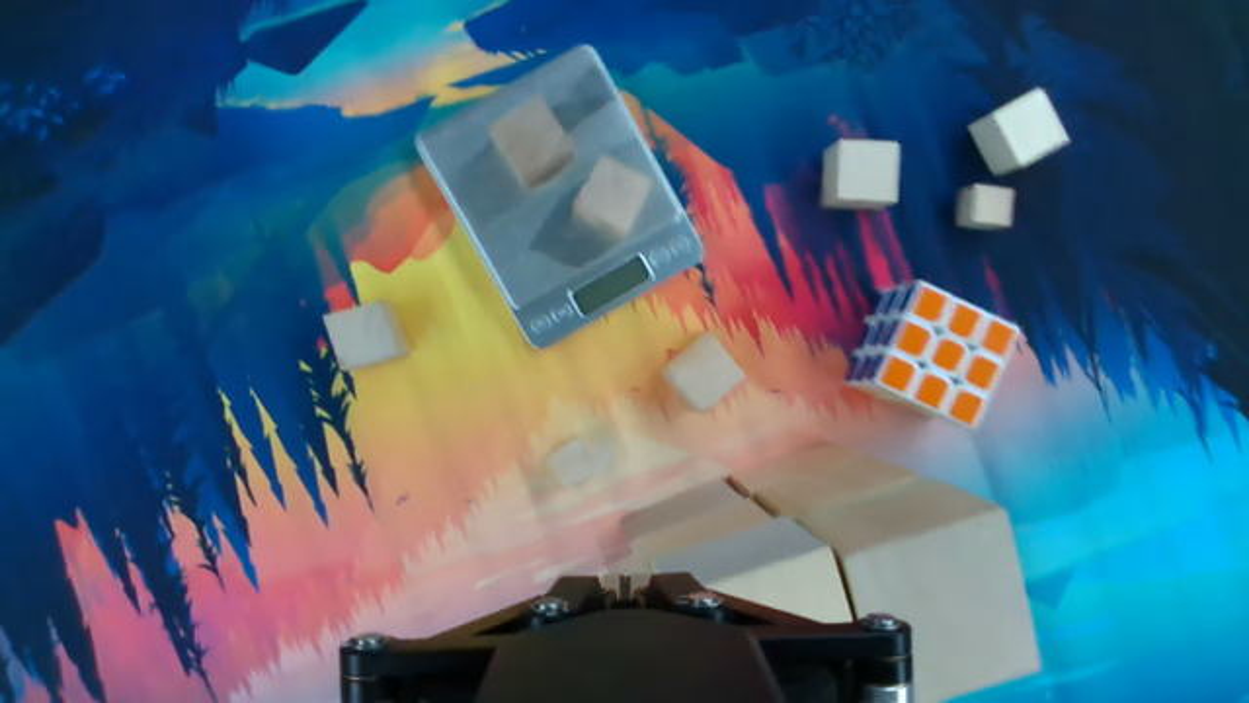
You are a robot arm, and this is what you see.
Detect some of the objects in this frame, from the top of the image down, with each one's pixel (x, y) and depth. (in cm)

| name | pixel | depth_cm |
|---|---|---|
| small wooden cube | [1015, 135] | 46.0 |
| small wooden cube | [529, 137] | 42.2 |
| small wooden cube | [857, 172] | 45.4 |
| small wooden cube | [613, 196] | 42.8 |
| small wooden cube | [978, 206] | 47.0 |
| silver digital kitchen scale | [555, 274] | 46.0 |
| small wooden cube | [367, 334] | 43.5 |
| orange white puzzle cube | [926, 348] | 43.3 |
| small wooden cube | [705, 372] | 45.3 |
| small wooden cube | [574, 461] | 46.6 |
| large wooden block | [801, 483] | 41.4 |
| large wooden block | [937, 557] | 30.7 |
| large wooden block | [779, 565] | 30.7 |

